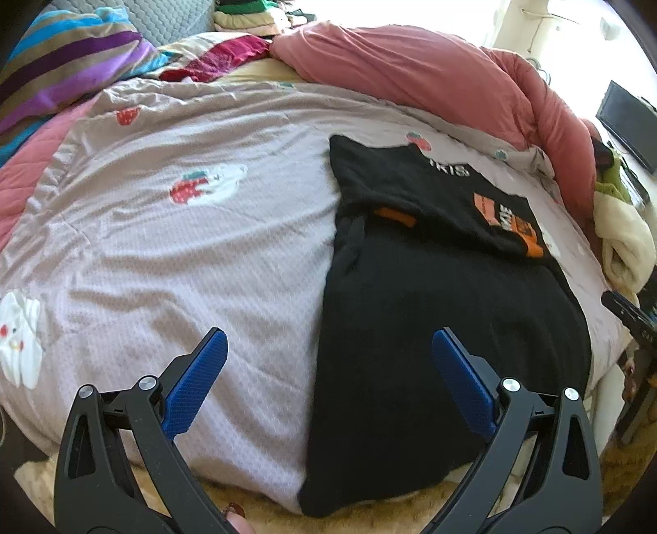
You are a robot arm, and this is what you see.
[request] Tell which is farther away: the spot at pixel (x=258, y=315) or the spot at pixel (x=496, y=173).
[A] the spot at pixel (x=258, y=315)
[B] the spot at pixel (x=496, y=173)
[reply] [B] the spot at pixel (x=496, y=173)
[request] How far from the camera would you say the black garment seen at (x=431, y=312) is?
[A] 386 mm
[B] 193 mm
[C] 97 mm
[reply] [B] 193 mm
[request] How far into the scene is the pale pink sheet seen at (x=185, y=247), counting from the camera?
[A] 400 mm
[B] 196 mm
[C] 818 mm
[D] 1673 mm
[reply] [B] 196 mm
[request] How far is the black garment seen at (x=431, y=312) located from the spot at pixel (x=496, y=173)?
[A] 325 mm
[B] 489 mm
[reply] [B] 489 mm
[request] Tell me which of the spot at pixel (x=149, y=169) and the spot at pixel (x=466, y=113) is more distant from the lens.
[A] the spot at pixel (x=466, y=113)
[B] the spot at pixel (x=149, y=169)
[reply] [A] the spot at pixel (x=466, y=113)
